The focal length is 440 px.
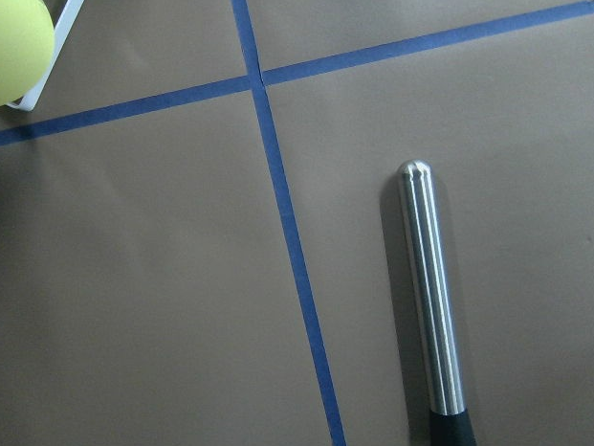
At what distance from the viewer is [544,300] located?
1.059 feet

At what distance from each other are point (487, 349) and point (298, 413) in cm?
14.5

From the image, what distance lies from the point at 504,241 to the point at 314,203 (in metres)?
0.139

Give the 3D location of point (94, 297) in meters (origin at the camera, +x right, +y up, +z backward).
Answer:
(-0.143, -0.052, -0.313)

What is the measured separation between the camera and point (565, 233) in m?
0.319

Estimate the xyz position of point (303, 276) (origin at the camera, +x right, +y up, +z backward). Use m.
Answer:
(0.005, -0.038, -0.316)

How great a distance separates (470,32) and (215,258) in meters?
0.235

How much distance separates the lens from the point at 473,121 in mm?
310

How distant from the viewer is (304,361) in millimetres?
322

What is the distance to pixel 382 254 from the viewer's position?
0.316m

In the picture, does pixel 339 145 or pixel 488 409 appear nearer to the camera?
pixel 339 145

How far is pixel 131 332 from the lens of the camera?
1.037 ft

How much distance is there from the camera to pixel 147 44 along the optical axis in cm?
29.9

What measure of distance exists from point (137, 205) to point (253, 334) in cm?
12.2

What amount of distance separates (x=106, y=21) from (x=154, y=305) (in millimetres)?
196

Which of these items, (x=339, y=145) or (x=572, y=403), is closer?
(x=339, y=145)

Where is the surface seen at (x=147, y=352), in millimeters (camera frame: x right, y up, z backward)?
(-107, -93, -318)

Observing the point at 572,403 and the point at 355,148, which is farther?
the point at 572,403

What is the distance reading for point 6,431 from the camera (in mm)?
319

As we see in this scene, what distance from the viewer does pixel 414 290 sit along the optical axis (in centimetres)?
31.2

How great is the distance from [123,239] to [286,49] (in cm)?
17.2
